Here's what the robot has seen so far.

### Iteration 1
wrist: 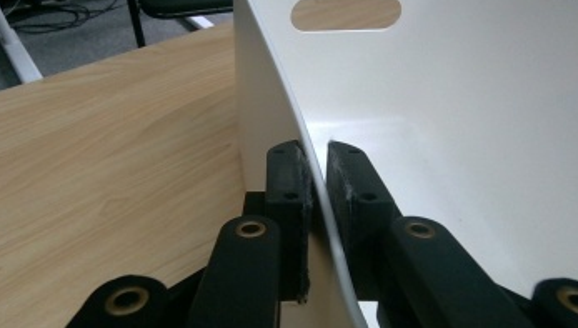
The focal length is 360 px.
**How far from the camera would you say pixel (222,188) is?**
roughly 270 mm

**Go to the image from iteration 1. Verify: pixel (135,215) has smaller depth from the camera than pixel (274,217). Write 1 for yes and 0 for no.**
0

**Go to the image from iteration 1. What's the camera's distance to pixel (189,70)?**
roughly 375 mm


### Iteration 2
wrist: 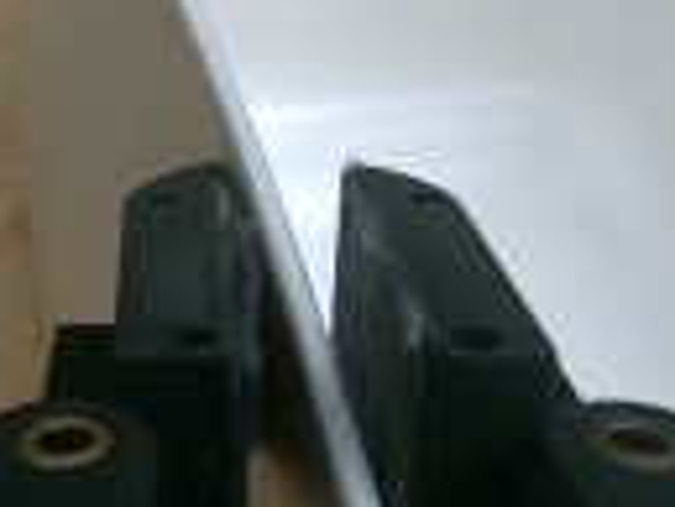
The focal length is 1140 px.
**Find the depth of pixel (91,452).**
roughly 71 mm

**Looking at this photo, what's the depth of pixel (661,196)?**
roughly 310 mm

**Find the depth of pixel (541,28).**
roughly 326 mm

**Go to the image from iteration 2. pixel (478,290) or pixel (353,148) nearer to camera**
pixel (478,290)

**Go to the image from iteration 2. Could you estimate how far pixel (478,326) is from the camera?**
roughly 80 mm

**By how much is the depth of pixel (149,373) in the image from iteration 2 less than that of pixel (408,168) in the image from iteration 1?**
212 mm

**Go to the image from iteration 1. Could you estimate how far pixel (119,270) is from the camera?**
roughly 219 mm

